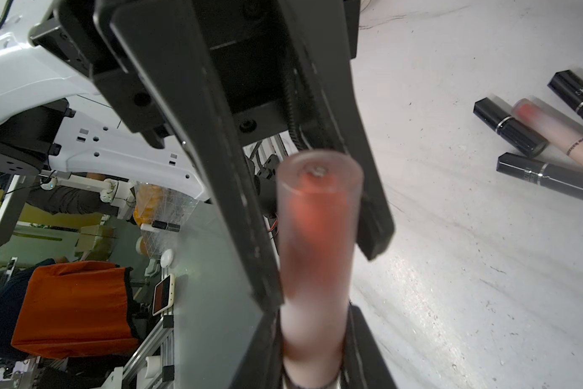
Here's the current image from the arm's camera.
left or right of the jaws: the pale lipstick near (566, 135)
right
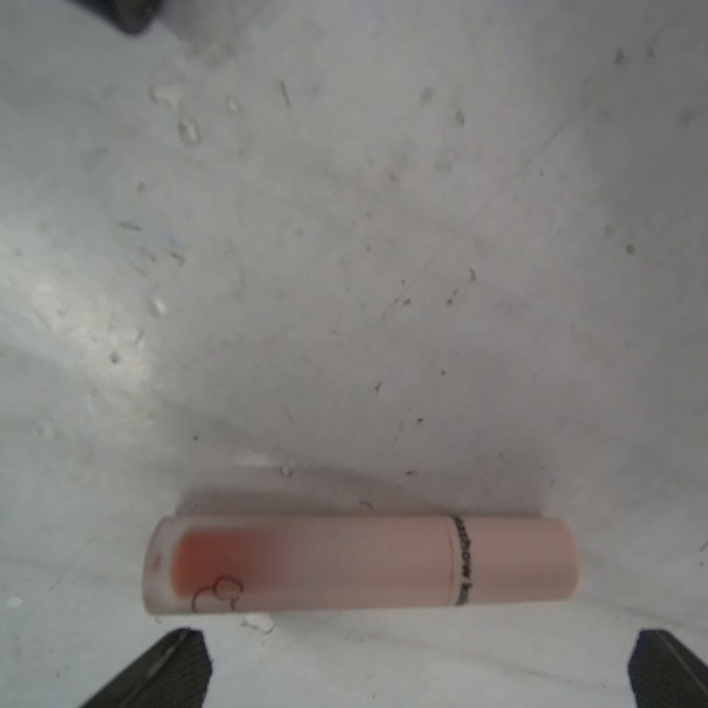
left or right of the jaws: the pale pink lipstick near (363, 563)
left
